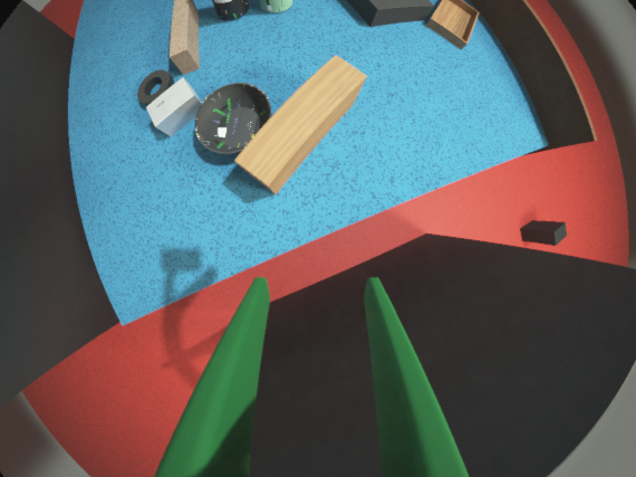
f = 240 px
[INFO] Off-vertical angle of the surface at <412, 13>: 0 degrees
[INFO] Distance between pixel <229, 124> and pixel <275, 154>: 123 millimeters
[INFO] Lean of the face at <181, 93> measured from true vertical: 90 degrees
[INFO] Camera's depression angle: 84 degrees
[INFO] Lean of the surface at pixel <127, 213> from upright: 90 degrees
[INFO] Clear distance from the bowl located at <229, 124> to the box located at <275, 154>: 7 millimeters
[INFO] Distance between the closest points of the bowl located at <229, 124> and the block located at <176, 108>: 15 millimeters
